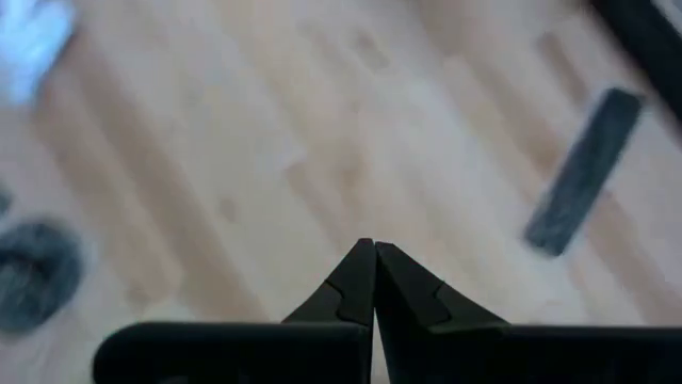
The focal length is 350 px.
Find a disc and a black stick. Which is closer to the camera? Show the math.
Disc: at (38, 272), depth ≈ 26.7 cm
Black stick: at (584, 172), depth ≈ 24.2 cm
Comparison: 24.2 < 26.7
Closer: black stick
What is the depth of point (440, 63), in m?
0.253
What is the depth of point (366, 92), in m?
0.256
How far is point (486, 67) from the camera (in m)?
0.250
